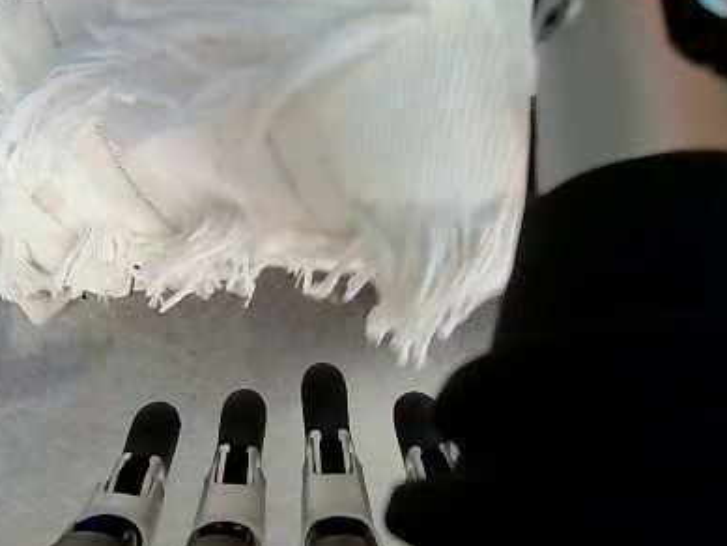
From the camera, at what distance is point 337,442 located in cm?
13.2

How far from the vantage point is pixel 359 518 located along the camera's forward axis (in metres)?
0.11

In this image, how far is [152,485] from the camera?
0.12 metres

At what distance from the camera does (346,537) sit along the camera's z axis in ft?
0.34

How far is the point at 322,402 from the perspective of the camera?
0.475ft

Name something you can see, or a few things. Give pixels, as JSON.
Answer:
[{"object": "cushion", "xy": [251, 128]}]

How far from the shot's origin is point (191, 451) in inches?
12.92

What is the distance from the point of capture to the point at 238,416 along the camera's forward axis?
5.87 inches
